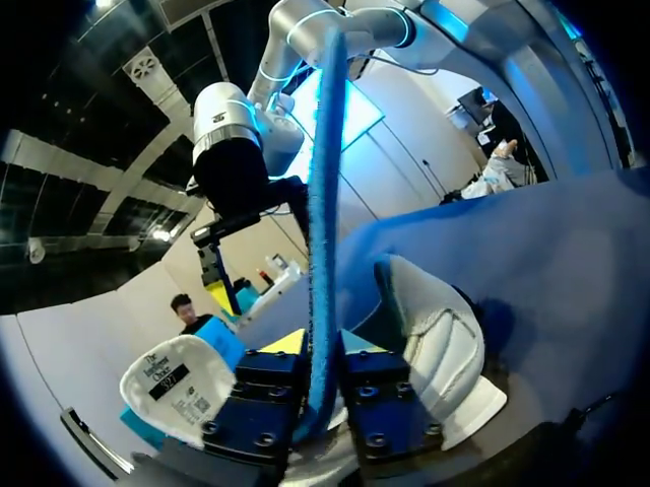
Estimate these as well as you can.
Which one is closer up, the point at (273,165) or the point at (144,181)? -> point at (273,165)
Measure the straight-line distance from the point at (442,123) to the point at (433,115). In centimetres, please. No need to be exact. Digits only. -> 15
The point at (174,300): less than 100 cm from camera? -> No
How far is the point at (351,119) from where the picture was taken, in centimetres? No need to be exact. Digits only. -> 138
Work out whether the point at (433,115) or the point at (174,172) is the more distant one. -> point at (174,172)
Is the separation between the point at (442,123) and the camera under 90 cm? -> No
